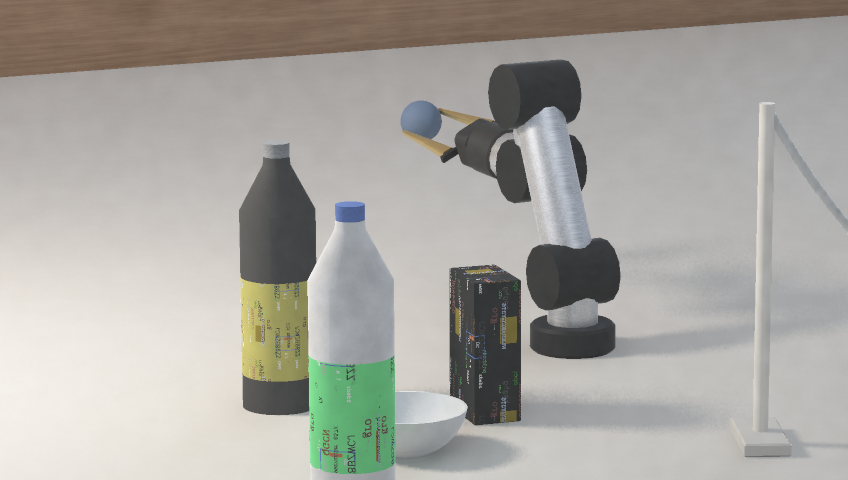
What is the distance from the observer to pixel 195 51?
19.352 feet

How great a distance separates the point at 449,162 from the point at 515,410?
1.652m

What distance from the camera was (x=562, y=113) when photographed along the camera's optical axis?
11.215ft

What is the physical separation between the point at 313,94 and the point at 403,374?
2.218m

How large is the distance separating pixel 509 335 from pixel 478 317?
0.145 feet

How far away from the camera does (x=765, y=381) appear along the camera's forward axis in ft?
9.773

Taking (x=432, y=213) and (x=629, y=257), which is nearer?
(x=629, y=257)

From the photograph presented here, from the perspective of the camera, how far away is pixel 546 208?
3387 mm

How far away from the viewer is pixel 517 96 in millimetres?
3387

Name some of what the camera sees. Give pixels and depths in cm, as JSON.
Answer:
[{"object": "ball", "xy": [421, 119], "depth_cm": 369.0}, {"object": "bottle", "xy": [276, 286], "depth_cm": 309.2}]

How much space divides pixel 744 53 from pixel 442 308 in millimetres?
2515

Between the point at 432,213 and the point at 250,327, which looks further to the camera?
the point at 432,213

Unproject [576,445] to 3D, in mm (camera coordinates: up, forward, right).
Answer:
(-227, 2996, 169)

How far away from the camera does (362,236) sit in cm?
273.7

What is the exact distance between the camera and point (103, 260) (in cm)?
394.4

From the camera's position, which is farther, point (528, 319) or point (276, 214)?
point (528, 319)

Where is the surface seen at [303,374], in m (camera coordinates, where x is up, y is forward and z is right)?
(-0.155, 3.125, -0.139)

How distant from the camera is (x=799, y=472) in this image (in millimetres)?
2892
